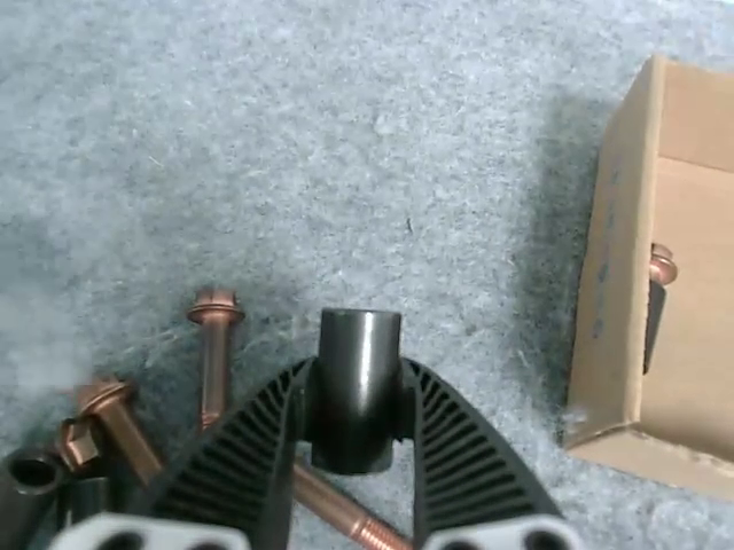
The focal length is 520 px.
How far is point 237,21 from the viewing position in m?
0.274

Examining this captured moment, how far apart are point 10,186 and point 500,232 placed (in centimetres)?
21.0

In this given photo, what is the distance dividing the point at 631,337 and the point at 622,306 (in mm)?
14

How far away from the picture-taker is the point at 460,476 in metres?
0.088

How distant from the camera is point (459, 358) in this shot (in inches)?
7.55

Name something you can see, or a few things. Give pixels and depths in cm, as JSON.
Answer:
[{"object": "black sleeve", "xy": [359, 385], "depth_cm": 10.7}]

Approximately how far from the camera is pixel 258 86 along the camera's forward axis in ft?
0.830

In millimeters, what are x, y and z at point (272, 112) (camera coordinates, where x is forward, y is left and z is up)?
(245, 51, 77)

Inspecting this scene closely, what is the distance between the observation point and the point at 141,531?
0.231ft

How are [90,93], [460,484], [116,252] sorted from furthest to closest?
[90,93], [116,252], [460,484]

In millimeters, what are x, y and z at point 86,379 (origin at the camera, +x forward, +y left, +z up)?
(184, 104, -37)

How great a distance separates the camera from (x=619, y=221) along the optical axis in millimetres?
180

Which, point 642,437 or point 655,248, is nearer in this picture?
point 642,437

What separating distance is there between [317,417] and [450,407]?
0.028 metres

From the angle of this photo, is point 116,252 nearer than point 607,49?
Yes

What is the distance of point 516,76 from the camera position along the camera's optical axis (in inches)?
10.31

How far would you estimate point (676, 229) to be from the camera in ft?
0.723

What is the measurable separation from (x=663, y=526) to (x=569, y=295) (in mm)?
85
